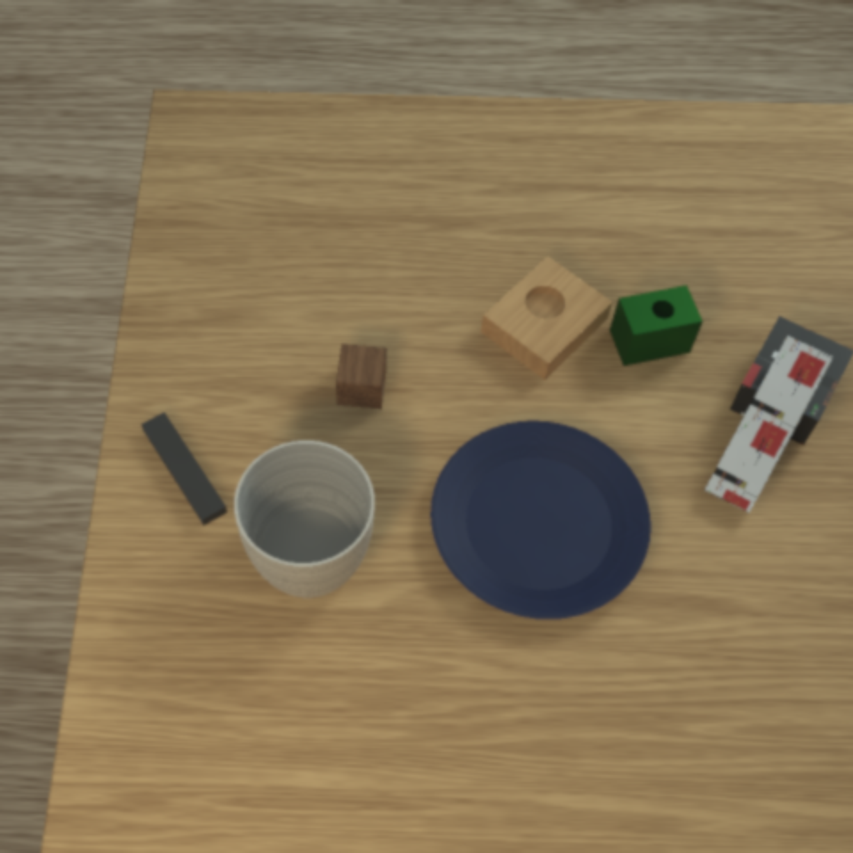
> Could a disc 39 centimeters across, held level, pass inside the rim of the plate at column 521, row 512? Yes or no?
no
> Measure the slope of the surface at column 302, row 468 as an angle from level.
roughly 85 degrees
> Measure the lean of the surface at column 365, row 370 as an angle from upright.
roughly 90 degrees
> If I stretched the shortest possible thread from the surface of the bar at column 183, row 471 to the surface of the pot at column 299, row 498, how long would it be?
roughly 3 centimeters
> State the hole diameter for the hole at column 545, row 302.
roughly 4 centimeters
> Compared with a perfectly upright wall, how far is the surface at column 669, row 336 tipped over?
roughly 1 degree
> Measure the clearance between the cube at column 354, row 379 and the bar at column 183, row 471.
roughly 14 centimeters
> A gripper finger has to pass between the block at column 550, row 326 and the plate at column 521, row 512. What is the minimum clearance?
roughly 5 centimeters
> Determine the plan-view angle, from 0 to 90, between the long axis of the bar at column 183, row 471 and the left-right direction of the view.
roughly 56 degrees
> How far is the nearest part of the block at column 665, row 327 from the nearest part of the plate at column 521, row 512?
roughly 9 centimeters
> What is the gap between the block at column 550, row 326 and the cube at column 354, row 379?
roughly 10 centimeters
